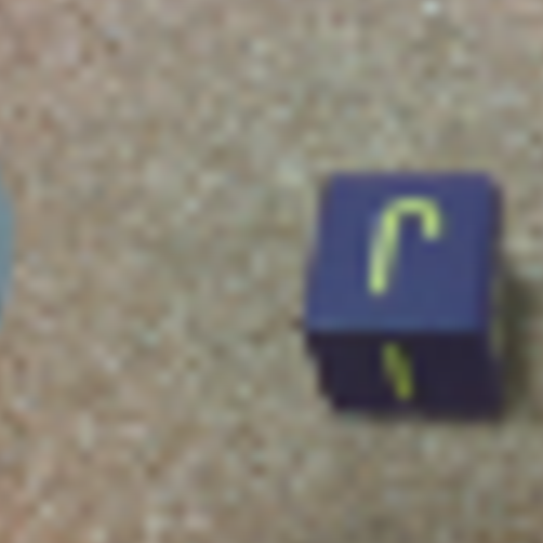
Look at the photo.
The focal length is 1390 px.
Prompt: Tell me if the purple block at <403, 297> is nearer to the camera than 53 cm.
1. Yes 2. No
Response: 1

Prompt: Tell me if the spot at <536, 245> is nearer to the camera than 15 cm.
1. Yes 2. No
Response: 2

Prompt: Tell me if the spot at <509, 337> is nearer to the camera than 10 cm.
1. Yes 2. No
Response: 2

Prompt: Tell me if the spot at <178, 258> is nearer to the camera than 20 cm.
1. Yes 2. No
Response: 2

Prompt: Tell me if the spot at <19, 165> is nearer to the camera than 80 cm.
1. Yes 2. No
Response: 1

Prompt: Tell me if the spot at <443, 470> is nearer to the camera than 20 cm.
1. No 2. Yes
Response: 1

